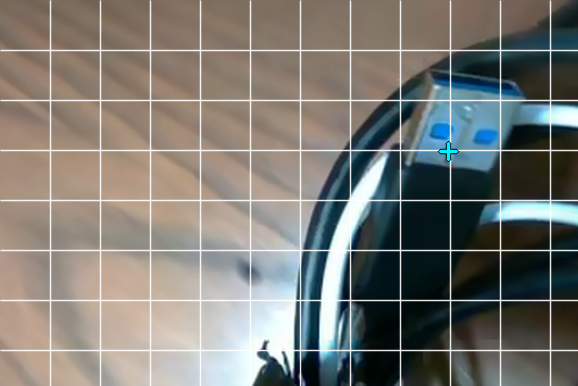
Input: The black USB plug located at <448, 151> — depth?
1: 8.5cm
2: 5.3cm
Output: 1
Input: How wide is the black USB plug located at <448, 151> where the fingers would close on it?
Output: 1.6cm
